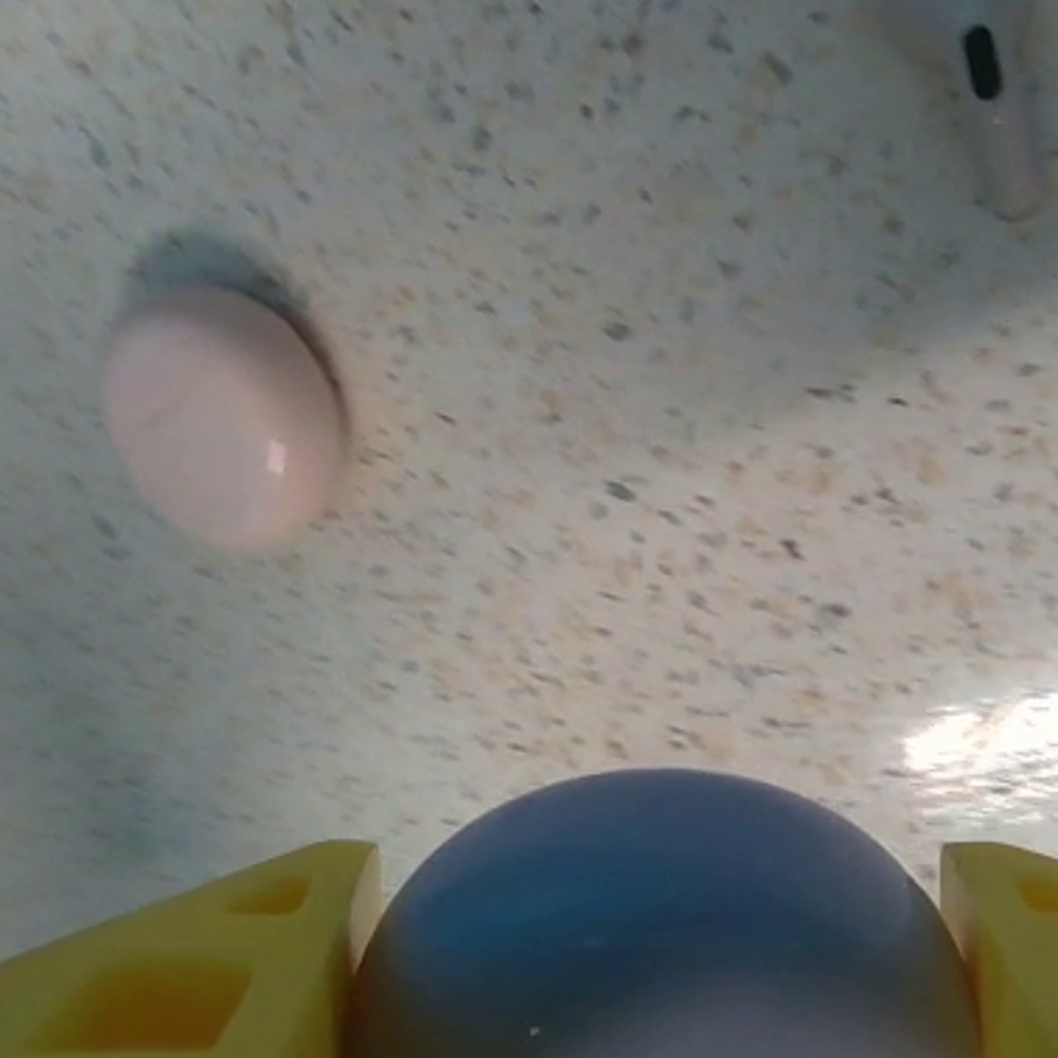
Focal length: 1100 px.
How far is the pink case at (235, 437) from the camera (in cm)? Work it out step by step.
Physical size ≈ 4.7 cm
Opposite edges: (153, 295), (293, 535)
Apparent size = √((293 − 153)² + (535 − 295)²) = 278 px
Distance = focal length × physical size / apparent size = 1100 × 4.7 / 278 = 18.6 cm
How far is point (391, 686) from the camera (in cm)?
22.2
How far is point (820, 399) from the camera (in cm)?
15.6
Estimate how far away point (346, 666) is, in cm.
22.6
